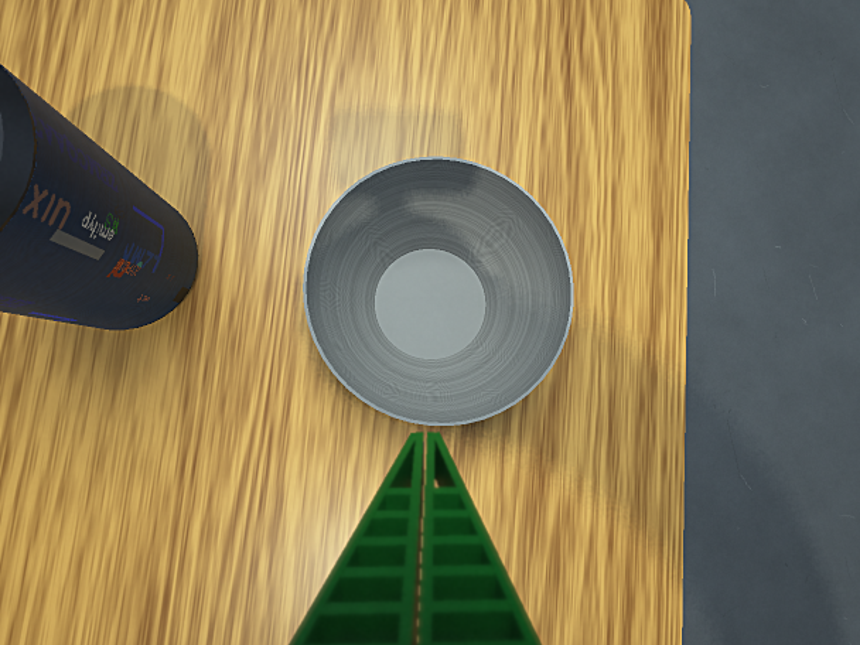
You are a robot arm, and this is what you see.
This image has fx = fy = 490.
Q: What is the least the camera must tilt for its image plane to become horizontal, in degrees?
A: 9
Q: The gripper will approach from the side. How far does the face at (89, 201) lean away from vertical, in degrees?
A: 0
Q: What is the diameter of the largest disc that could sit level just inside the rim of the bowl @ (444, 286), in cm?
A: 11.0
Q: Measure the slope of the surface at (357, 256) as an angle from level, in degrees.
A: 55
